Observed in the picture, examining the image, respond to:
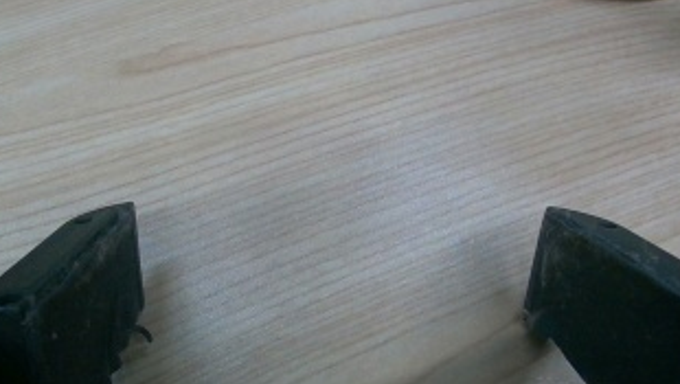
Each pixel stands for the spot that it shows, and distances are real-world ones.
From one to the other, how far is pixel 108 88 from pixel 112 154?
2.2 centimetres

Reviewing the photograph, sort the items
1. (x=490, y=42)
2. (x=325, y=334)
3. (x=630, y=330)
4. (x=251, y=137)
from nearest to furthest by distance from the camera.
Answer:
(x=630, y=330) < (x=325, y=334) < (x=251, y=137) < (x=490, y=42)

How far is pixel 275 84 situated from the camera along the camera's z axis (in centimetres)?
13.1

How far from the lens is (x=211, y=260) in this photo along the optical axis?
105mm

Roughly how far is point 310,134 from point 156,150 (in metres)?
0.039

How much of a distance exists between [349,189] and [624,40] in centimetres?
9.7

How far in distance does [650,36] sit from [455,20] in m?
0.057

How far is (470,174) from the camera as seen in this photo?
122 mm

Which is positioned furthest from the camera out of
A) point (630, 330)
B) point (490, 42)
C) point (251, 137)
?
point (490, 42)

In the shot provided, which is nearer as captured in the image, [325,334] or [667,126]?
[325,334]

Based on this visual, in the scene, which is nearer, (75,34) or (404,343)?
(404,343)

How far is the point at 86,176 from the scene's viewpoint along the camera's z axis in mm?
112

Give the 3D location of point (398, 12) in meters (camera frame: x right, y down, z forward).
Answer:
(0.017, -0.054, 0.148)

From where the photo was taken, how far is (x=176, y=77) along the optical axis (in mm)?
128

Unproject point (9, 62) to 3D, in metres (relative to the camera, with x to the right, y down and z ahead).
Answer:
(-0.092, -0.036, 0.125)

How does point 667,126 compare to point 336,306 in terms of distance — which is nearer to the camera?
point 336,306

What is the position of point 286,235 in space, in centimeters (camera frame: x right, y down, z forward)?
(-1.3, 1.0, 11.0)

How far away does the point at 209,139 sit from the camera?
12.0 cm

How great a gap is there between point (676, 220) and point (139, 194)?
129 millimetres

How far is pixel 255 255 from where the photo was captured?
10.7 centimetres

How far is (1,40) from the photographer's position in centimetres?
12.9

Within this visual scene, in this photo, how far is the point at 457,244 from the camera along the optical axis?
0.113 meters
